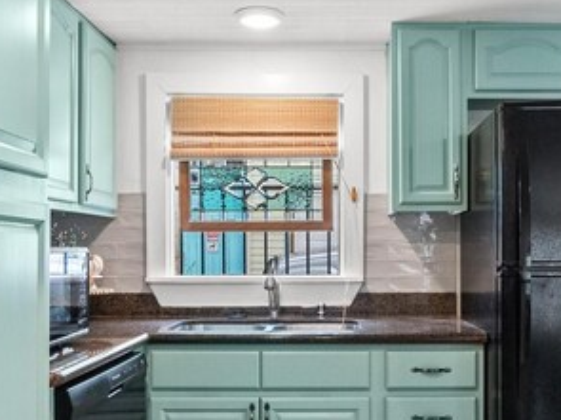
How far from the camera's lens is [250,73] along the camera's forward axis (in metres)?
3.50

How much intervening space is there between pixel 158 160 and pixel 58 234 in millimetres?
552

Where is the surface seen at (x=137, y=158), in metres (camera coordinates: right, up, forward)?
(-0.63, 0.22, 3.52)

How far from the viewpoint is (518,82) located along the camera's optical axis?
120 inches

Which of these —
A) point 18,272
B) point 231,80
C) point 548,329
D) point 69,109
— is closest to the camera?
point 18,272

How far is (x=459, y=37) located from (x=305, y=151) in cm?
83

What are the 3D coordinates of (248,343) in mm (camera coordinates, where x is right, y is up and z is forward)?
(-115, -484, 2762)

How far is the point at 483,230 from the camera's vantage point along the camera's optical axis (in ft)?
9.16

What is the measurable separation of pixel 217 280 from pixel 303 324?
0.46m

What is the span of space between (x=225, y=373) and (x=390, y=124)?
120cm

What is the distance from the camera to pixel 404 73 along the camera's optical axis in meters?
3.09

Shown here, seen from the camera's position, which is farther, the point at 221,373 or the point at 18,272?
the point at 221,373

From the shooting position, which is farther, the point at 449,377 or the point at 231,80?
the point at 231,80

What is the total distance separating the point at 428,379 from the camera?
2.72 meters

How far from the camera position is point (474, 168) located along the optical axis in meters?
2.97

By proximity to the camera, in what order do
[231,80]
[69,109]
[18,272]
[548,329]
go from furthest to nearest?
[231,80], [69,109], [548,329], [18,272]

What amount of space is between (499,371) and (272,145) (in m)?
1.47

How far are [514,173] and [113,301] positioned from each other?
188 centimetres

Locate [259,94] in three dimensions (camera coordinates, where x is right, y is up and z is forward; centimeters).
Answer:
(-9, 51, 349)

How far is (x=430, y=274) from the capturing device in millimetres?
3413

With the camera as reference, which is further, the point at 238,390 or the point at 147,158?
the point at 147,158

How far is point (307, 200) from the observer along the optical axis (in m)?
3.53

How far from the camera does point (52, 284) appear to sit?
2.44 metres
